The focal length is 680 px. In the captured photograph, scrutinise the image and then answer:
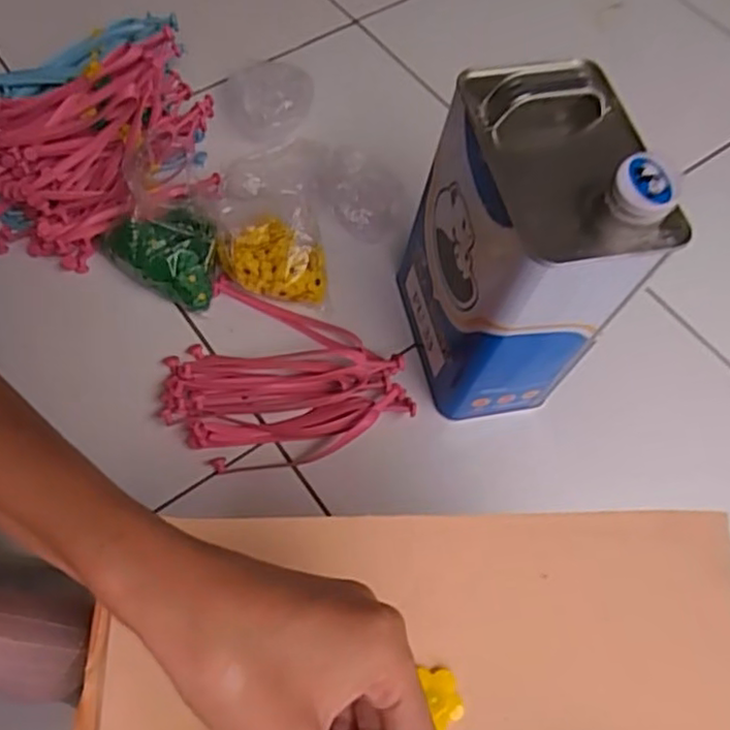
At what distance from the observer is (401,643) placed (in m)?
0.22

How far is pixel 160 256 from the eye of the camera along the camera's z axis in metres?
0.59

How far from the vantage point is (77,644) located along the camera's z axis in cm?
28.3

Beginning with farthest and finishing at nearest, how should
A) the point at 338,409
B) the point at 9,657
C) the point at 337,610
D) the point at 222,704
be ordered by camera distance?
1. the point at 338,409
2. the point at 9,657
3. the point at 337,610
4. the point at 222,704

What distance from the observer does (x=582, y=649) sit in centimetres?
31.2

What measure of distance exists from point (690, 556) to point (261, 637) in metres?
0.22

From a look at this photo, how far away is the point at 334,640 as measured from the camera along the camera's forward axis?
0.695ft

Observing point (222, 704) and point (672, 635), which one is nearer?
point (222, 704)

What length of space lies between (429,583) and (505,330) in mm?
216

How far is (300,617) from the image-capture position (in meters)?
0.21

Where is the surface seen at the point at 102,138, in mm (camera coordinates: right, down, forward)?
(-254, -217, 617)

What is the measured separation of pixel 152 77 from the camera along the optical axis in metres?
0.58

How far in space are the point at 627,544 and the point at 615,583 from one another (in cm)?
1.9

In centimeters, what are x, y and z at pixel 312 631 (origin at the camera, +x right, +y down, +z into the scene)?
(-1.8, 8.2, 21.0)

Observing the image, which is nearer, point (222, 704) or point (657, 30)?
point (222, 704)

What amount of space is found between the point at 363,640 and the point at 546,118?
15.55 inches

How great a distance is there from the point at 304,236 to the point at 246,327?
0.10 m

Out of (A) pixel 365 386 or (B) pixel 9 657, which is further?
(A) pixel 365 386

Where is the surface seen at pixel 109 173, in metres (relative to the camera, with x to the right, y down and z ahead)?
(-0.250, -0.185, 0.624)

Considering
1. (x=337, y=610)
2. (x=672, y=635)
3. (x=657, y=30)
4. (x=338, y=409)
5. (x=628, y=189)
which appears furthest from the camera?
(x=657, y=30)

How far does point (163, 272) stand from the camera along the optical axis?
598 mm

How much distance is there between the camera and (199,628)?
0.20m

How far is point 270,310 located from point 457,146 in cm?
24.1
